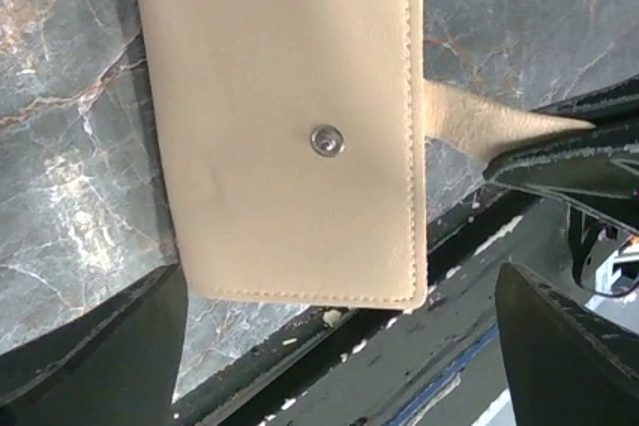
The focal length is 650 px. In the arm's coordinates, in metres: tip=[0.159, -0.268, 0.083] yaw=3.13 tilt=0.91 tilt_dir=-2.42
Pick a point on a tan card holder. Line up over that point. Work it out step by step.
Tan card holder: at (300, 110)
Spot straight below the gripper: (198, 214)
Gap right in the picture ≈ 0.018 m
Gap up in the picture ≈ 0.032 m
Picture right, in the arm's axes = (cos(yaw), sin(yaw)) = (cos(3.13), sin(3.13)) = (-1.000, 0.012)
Picture up, in the arm's axes = (-sin(yaw), cos(yaw)) = (-0.012, -1.000)
Move = gap right · picture right + gap up · picture up = 0.018 · (-1.000, 0.012) + 0.032 · (-0.012, -1.000) = (-0.018, -0.032) m
Goal = tip + move = (0.159, -0.268) + (-0.018, -0.032) = (0.141, -0.300) m
Length of the move = √((-0.018)² + (-0.032)²) = 0.037 m
Lined up to begin with (within 0.02 m)? 0.037 ≥ 0.02, so no
